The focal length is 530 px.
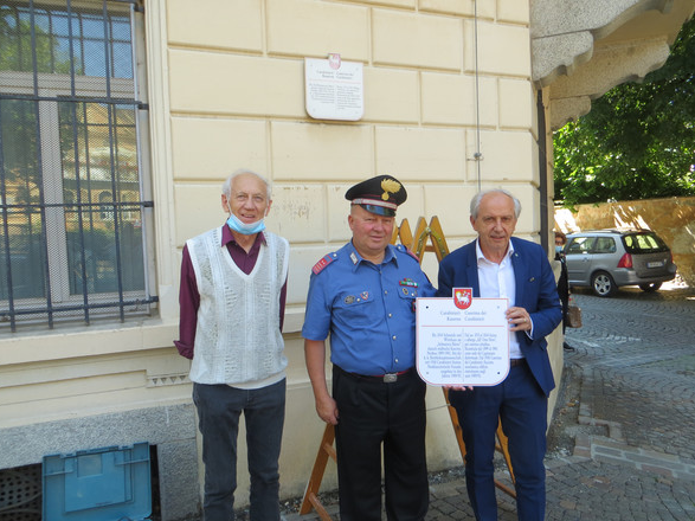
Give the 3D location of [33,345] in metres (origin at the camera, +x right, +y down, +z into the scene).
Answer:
(-1.71, 0.46, 2.92)

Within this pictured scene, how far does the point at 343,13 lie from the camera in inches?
141

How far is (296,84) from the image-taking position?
137 inches

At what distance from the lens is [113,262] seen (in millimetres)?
3302

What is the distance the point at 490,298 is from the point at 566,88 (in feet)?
15.1

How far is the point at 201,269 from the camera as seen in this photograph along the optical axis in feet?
8.31

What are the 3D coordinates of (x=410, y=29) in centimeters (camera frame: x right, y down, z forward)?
(45, -164, 377)

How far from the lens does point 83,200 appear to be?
10.6ft

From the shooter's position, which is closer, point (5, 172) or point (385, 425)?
point (385, 425)

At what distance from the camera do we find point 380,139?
146 inches

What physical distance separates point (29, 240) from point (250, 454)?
180cm

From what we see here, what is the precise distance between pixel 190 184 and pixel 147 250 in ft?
1.66

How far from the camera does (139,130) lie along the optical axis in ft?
10.8

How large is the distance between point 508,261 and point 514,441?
93 cm

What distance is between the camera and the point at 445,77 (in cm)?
386

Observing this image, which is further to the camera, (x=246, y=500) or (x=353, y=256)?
(x=246, y=500)

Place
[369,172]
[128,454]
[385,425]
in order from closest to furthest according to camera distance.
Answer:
[385,425]
[128,454]
[369,172]

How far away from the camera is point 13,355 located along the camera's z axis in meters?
2.88

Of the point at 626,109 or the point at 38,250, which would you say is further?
the point at 626,109

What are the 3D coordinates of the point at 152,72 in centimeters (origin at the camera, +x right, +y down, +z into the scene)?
(-117, -113, 321)

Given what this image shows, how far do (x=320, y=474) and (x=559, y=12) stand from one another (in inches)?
153

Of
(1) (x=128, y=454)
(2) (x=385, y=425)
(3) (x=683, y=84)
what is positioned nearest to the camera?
(2) (x=385, y=425)

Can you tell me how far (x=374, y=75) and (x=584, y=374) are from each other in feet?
15.0
